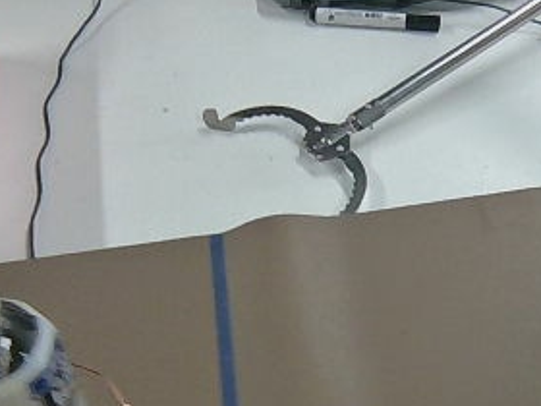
How far does the camera sit from pixel x=315, y=387? -> 57.0 cm
Compute the norm of the vector from pixel x=259, y=169 to pixel x=203, y=130. -> 8.1 cm
Would you say pixel x=80, y=173 is behind pixel x=136, y=391, depth-wise, from the camera's view? True or false? -> true
